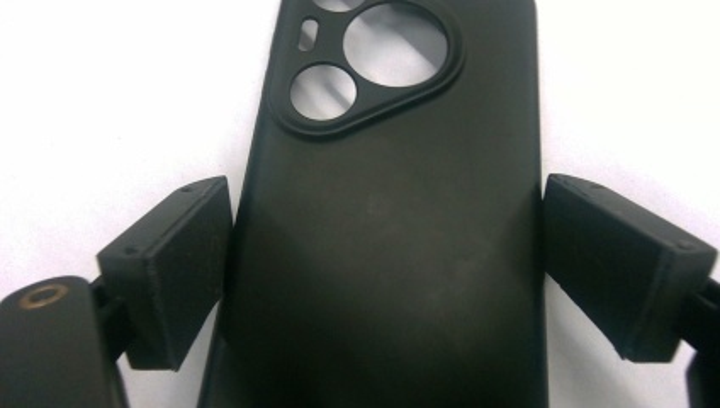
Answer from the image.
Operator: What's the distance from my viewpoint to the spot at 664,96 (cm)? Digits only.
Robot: 11.2
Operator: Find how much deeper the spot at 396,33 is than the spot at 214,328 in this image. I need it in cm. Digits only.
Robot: 2.5
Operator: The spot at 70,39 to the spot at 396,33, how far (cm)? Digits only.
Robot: 10.2
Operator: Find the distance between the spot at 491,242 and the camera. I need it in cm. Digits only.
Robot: 8.7
